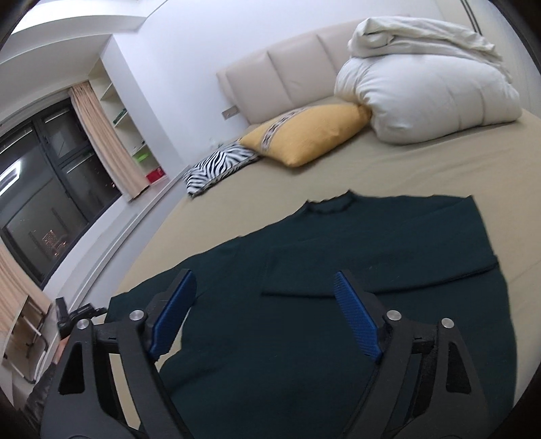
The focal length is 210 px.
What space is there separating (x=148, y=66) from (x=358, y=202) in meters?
2.439

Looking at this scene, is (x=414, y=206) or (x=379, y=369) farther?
(x=414, y=206)

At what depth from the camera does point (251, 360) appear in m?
0.209

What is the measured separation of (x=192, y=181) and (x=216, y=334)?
0.689 m

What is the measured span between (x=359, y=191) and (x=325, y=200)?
71mm

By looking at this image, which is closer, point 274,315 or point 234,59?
point 274,315

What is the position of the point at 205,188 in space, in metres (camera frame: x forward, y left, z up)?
(0.786, 0.237, 0.126)

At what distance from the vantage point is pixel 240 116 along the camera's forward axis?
1.882 meters

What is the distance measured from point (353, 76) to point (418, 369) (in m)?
0.670

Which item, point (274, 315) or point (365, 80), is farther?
point (365, 80)

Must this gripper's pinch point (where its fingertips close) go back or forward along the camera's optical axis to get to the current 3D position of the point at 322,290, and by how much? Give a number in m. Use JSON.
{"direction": "forward", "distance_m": 0.120}

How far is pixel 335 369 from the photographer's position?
16.3cm

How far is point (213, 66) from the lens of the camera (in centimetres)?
158.9

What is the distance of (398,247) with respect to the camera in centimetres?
24.2

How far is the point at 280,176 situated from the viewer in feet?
1.955

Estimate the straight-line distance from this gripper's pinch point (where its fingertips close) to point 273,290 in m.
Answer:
0.167

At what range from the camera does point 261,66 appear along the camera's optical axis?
1.376m

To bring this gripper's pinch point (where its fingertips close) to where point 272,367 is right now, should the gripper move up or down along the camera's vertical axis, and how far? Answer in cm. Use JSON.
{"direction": "down", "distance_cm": 12.6}

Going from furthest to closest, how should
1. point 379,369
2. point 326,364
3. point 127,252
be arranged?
1. point 127,252
2. point 326,364
3. point 379,369

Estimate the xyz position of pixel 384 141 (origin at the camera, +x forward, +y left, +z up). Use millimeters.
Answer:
(478, -323, 217)

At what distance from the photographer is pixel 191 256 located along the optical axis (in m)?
0.451

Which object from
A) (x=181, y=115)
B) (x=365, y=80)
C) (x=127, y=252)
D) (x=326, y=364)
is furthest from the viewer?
(x=181, y=115)

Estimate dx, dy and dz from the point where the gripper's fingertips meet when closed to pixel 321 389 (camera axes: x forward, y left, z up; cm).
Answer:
(2.2, -5.3, -12.9)

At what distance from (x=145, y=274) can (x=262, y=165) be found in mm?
523

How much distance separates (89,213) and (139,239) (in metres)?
1.357

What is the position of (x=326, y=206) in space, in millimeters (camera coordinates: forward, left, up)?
(378, -112, 27)

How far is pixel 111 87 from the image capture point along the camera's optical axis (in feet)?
5.304
